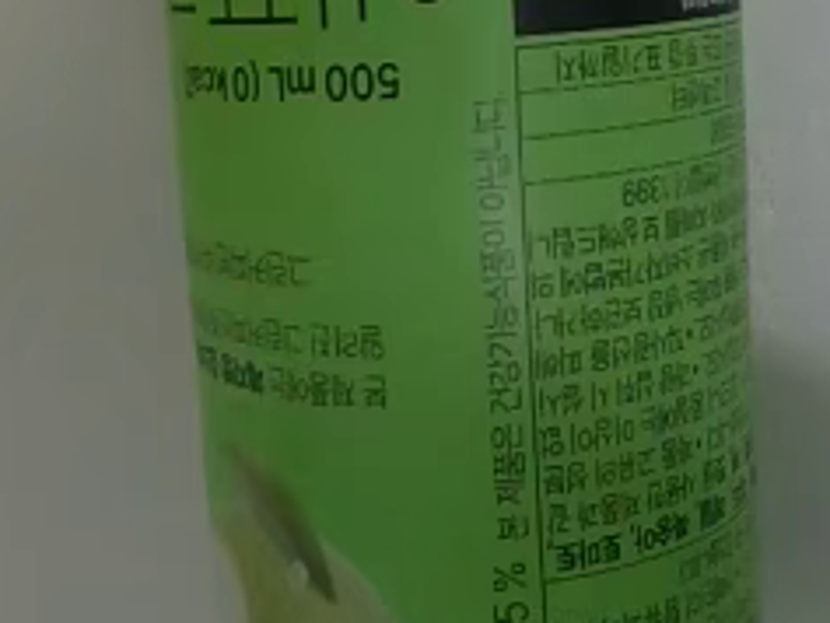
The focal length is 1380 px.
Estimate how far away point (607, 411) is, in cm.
13.0
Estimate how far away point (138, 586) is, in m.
0.20
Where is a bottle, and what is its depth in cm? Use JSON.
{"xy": [457, 92], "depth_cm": 12.5}
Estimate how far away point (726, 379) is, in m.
0.14
